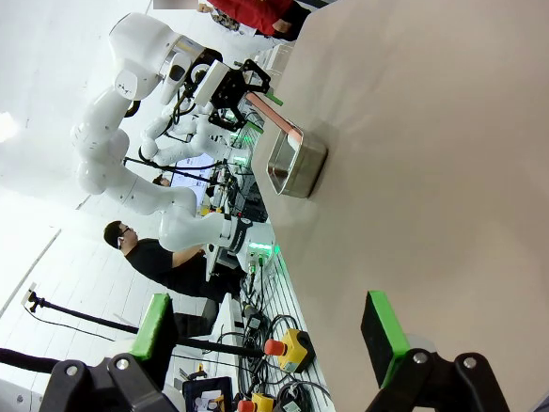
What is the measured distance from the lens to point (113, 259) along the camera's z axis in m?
4.05

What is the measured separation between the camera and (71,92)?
156.79 inches

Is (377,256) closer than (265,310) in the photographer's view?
Yes

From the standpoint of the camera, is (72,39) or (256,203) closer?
(256,203)

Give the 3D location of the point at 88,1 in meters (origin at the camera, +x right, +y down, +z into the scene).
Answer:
(-2.596, -2.869, 3.633)

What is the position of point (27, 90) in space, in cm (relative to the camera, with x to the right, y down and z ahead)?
(-352.0, -165.7, 374.0)

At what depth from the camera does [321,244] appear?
53.1 centimetres

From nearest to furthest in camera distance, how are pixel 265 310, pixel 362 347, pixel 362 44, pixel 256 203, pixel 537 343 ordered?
pixel 537 343
pixel 362 347
pixel 362 44
pixel 265 310
pixel 256 203

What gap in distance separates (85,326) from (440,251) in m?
3.46

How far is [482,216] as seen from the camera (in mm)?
252

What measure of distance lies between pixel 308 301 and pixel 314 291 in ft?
0.06

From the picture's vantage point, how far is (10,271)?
9.363 ft

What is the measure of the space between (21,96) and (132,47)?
4.83 m

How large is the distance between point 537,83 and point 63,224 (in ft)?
16.37

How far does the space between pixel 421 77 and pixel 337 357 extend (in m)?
0.37

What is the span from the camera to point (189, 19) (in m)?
4.34

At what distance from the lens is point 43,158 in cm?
412.3

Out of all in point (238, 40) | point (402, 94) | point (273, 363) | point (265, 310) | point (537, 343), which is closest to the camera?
point (537, 343)

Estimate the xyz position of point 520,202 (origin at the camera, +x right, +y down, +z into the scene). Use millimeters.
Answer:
(192, -3, 217)

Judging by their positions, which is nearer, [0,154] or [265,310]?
[265,310]

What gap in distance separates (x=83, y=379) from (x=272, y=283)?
105.1cm

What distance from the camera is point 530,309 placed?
0.599 ft

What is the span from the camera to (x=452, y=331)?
0.806 feet
